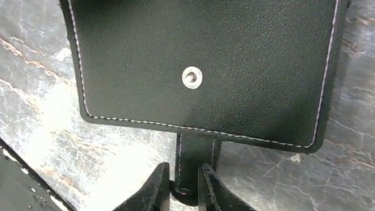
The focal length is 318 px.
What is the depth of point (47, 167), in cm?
20.2
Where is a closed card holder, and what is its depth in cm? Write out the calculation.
Pixel: (206, 36)
Edges: (70, 46), (339, 46)
Span in the image = 339 - 70 = 269 px
Actual span: about 10.6 cm
Distance from the camera = focal length * actual span / span in the image = 318 * 10.6 / 269 = 12.5 cm
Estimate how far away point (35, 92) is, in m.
0.185
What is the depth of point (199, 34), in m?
0.119
